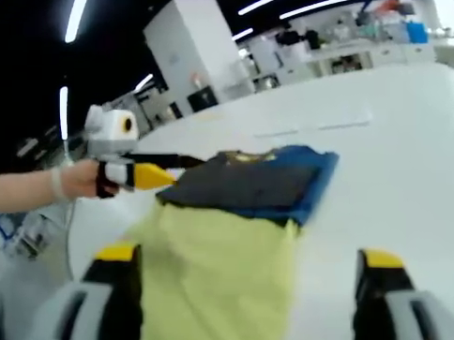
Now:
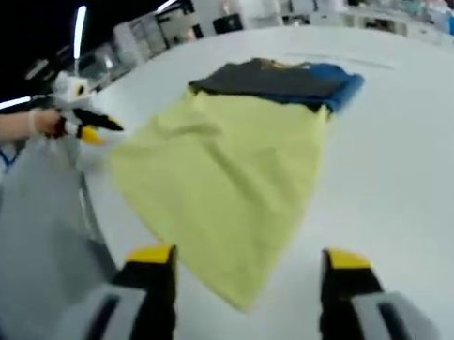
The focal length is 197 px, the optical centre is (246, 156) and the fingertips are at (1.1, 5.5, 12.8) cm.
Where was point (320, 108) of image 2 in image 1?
[287, 223]
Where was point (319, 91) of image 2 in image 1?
[286, 196]
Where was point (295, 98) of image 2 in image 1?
[259, 212]
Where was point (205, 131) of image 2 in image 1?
[172, 263]
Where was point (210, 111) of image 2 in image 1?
[178, 234]
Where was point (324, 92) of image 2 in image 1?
[291, 196]
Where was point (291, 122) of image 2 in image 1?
[258, 246]
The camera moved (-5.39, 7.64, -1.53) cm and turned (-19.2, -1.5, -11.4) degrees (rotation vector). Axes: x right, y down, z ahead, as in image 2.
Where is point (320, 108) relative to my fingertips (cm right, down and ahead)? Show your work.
Match in image 1: (287, 223)
Lens distortion: too large to triangulate
Depth ≈ 25.0 cm
Right of the camera ≈ 10.2 cm
Down from the camera ≈ -6.6 cm
Offset = (right, down, depth) − fingertips = (10.2, -6.6, 25.0) − (1.1, 5.5, 12.8) = (9.1, -12.1, 12.2) cm
Between the fingers? no
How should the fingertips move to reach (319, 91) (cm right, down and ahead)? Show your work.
Match in image 1: (286, 196)
Lens distortion: too large to triangulate
Depth ≈ 28.0 cm
Right of the camera ≈ 11.4 cm
Down from the camera ≈ -10.2 cm
Offset = (right, down, depth) − fingertips = (11.4, -10.2, 28.0) − (1.1, 5.5, 12.8) = (10.3, -15.7, 15.2) cm
Between the fingers? no
